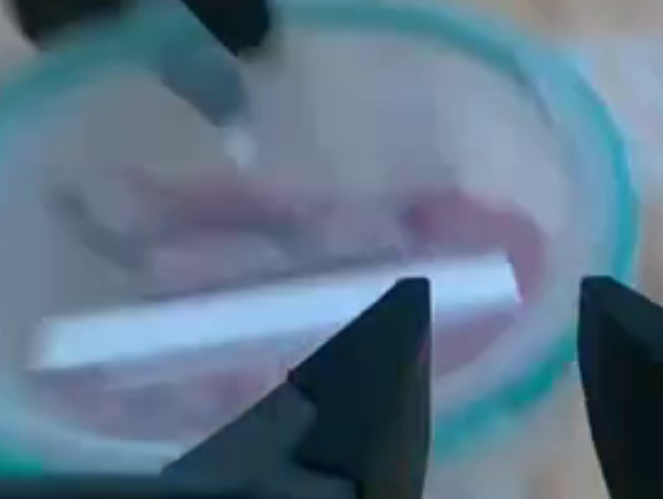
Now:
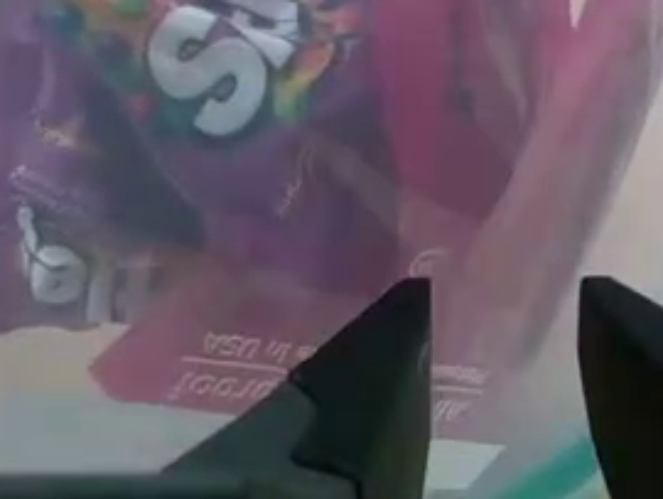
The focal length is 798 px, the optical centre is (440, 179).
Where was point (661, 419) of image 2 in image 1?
on the gripper
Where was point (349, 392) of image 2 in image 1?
on the gripper
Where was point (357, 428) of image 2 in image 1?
on the gripper
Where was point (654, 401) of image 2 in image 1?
on the gripper
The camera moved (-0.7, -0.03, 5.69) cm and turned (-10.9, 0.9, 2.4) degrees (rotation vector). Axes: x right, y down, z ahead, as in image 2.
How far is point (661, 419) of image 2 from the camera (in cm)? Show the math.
In image 1: it moves with the camera, so can't triangulate
Depth ≈ 7.7 cm
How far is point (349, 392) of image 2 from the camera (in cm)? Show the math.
In image 1: it moves with the camera, so can't triangulate
Depth ≈ 7.1 cm
